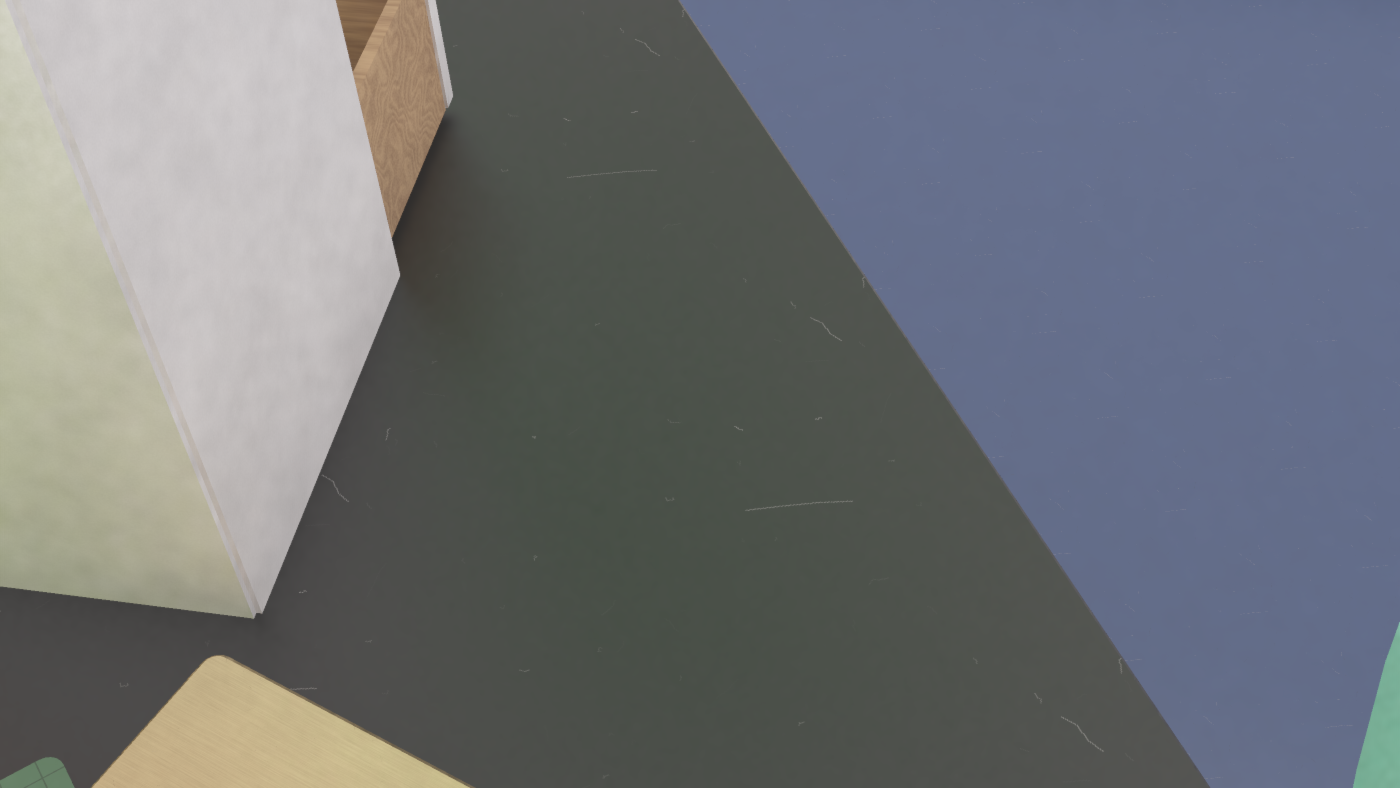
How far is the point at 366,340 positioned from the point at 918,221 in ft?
4.985

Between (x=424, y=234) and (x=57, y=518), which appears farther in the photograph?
(x=424, y=234)

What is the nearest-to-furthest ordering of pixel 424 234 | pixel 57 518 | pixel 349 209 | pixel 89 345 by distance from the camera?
pixel 89 345 < pixel 57 518 < pixel 349 209 < pixel 424 234

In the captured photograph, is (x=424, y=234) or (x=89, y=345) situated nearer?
(x=89, y=345)

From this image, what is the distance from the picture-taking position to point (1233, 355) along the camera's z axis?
222.3cm

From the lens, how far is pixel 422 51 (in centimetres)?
106.6

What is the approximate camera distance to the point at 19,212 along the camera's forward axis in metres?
0.679

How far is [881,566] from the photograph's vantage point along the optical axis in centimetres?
87.9

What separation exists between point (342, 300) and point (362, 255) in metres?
0.035

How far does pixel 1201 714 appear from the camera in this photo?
74.12 inches

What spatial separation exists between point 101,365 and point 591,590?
0.263m

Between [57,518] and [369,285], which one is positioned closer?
[57,518]

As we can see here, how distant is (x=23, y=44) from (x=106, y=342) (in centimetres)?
15.3

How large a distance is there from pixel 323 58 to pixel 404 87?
160mm

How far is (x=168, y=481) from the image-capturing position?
0.798 meters

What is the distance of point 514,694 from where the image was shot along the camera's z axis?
0.838 meters

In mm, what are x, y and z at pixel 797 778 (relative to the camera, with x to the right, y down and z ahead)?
(44, 174, 802)

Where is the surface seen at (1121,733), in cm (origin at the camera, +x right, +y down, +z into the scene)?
(19.3, 15.6, 81.0)

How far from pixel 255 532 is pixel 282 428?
55mm

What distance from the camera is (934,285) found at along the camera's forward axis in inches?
91.67

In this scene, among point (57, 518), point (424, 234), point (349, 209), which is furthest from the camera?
point (424, 234)

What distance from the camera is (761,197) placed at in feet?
3.491

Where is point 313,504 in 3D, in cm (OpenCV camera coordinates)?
(-20.1, 5.8, 92.0)
